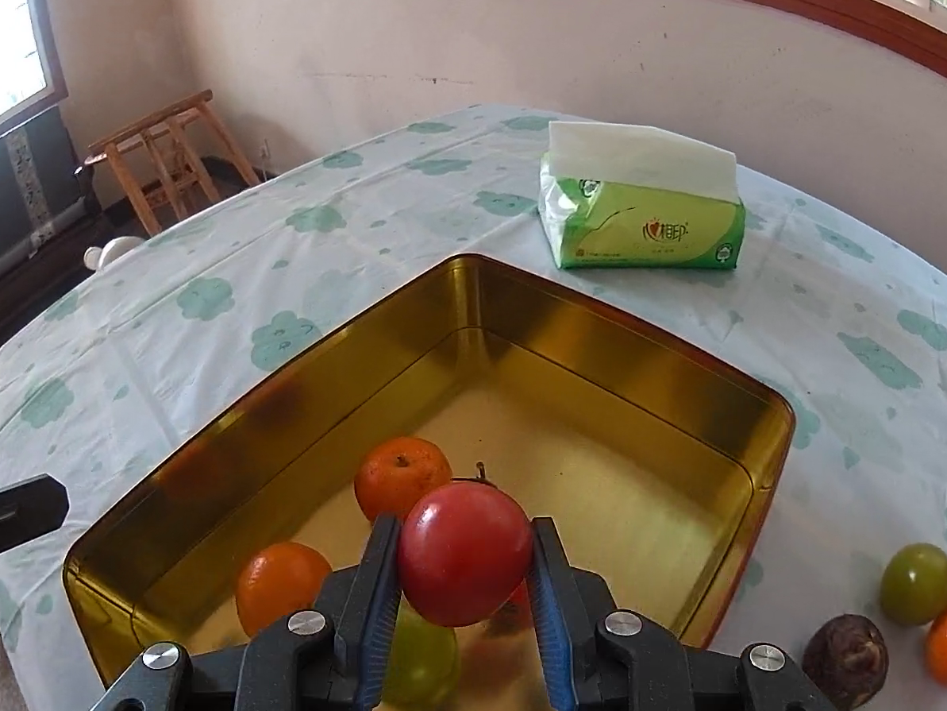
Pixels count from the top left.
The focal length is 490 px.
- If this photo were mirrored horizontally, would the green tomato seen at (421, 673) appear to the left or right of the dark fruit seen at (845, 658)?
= right
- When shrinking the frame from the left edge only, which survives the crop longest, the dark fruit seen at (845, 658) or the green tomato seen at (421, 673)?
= the dark fruit
